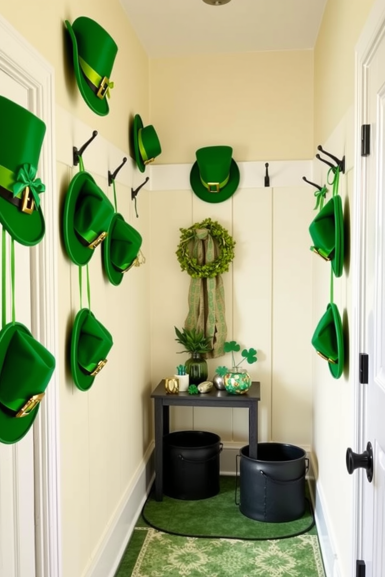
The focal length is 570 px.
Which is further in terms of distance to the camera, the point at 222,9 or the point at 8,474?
the point at 222,9

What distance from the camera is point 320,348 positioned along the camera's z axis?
210 cm

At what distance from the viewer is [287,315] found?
3205 mm

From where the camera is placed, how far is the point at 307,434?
3.24 m

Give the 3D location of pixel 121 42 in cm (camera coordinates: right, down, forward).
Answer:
(-32, -111, 257)

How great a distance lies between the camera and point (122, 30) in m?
2.58

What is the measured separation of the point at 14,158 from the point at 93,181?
68cm

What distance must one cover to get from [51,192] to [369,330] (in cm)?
99

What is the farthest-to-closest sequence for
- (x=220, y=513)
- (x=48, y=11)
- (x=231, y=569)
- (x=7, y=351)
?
(x=220, y=513) > (x=231, y=569) > (x=48, y=11) > (x=7, y=351)

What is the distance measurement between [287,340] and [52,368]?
2030 millimetres

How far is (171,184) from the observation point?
324 cm

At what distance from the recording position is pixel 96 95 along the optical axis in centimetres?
196

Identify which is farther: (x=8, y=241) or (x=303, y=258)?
(x=303, y=258)

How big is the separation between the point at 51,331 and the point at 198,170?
176cm

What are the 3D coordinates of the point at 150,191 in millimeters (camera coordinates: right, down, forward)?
(-241, -555, 3250)

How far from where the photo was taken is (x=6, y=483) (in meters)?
1.43

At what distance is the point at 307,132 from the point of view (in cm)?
313

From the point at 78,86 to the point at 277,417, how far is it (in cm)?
216

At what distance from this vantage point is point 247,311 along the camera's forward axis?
3.23 meters

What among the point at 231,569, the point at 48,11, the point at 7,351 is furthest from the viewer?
the point at 231,569

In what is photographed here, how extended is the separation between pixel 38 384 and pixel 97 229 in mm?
688

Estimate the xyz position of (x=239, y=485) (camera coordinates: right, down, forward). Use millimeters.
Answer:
(258, 1077, 3104)

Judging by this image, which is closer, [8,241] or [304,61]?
[8,241]
